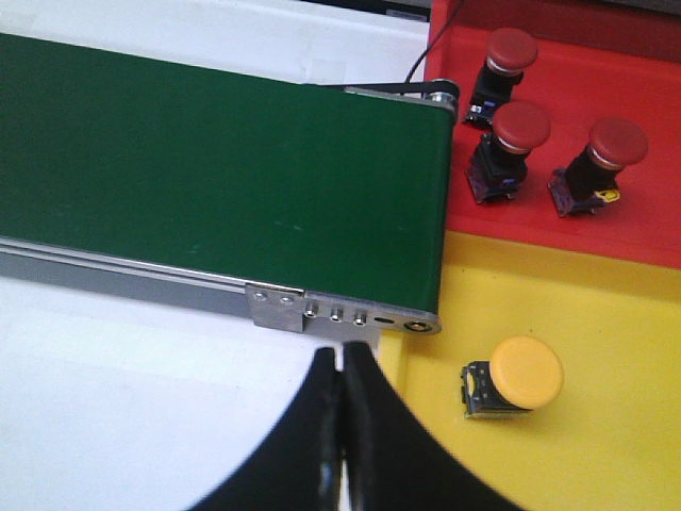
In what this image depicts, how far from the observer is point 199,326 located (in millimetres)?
354

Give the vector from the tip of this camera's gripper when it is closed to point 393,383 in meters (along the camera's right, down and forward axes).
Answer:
(0.031, 0.054, 0.204)

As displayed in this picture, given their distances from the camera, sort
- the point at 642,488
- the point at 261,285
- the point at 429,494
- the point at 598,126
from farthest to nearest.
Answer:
the point at 598,126, the point at 642,488, the point at 261,285, the point at 429,494

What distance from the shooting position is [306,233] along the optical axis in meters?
0.31

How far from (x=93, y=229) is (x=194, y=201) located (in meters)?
0.06

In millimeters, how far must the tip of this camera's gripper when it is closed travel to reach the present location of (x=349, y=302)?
178

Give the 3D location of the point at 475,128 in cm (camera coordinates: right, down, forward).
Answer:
(11.7, -9.7, 44.5)

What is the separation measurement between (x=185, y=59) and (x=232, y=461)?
0.33 meters

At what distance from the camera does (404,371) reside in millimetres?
340

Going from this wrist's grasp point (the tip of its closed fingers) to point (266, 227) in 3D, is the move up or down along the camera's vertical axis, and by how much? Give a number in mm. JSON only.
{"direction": "up", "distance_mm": 41}

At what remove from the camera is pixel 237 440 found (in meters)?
0.32

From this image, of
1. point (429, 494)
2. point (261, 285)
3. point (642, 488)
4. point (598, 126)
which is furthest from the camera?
point (598, 126)

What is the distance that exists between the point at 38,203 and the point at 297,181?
0.15 metres

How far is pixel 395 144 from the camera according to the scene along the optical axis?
0.34 meters

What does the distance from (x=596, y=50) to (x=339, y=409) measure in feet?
1.69

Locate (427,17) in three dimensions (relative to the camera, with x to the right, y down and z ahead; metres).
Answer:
(0.086, -0.215, 0.503)

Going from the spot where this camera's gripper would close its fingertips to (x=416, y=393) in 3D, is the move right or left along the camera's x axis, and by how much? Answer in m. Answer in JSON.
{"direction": "right", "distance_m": 0.049}

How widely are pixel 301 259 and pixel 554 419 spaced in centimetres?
19.5

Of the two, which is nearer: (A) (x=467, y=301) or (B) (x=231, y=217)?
(B) (x=231, y=217)

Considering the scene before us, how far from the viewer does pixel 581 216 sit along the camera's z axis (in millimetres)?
410

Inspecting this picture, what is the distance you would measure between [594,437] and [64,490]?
1.060 ft

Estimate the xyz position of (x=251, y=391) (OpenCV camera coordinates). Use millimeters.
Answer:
(-55, 95, 337)

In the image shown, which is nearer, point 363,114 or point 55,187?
point 55,187

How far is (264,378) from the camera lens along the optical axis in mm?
341

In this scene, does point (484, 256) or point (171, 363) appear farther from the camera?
point (484, 256)

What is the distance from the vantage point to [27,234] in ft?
0.98

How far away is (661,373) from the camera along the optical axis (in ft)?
1.17
